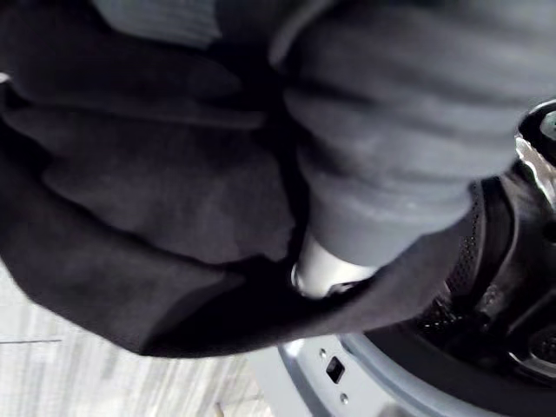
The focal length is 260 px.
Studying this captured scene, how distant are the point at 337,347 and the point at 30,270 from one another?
192 millimetres

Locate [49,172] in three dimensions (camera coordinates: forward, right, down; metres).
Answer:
(0.088, -0.078, -0.015)

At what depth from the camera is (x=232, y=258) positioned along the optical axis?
3.83 inches

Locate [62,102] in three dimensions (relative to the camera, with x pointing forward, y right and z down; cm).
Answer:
(8.5, -7.1, -3.7)

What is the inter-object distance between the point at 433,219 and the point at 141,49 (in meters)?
0.096

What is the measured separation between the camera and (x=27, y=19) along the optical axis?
3.19 inches

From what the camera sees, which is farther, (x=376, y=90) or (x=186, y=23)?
(x=186, y=23)

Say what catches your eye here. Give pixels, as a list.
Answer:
- garment (156, 199)
- perforated drum wall (469, 261)

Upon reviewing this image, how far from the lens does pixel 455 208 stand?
0.060 metres

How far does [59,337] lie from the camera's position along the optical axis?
0.536 m

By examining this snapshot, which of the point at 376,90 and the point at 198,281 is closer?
the point at 376,90

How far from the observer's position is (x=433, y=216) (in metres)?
0.060

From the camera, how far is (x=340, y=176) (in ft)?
0.189

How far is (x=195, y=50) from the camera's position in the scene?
8.0 centimetres

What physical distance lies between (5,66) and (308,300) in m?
0.131

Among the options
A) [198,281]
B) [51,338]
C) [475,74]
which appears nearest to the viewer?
[475,74]

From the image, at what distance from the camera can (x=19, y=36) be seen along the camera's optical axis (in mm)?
82
